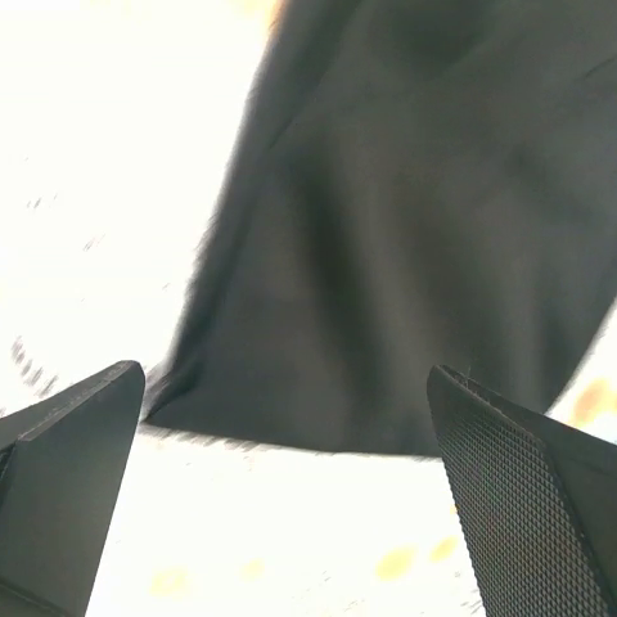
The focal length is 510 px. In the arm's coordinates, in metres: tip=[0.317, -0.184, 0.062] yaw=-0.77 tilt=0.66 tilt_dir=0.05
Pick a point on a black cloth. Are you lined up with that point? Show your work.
Black cloth: at (456, 174)
Going straight down, the gripper lands at: (221, 315)
Gap right in the picture ~ 0.106 m
Gap up in the picture ~ 0.046 m
Picture right, in the arm's axes = (cos(yaw), sin(yaw)) = (cos(-0.77), sin(-0.77)) = (0.718, -0.696)
Picture up, in the arm's axes = (-sin(yaw), cos(yaw)) = (0.696, 0.718)
Move = gap right * picture right + gap up * picture up = 0.106 * (0.718, -0.696) + 0.046 * (0.696, 0.718) = (0.108, -0.041) m
New position = tip + move = (0.317, -0.184) + (0.108, -0.041) = (0.425, -0.225) m
Distance to move = sqrt(0.108**2 + (-0.041)**2) = 0.116 m
Lined up (within 0.02 m)? 0.116 >= 0.02, so no
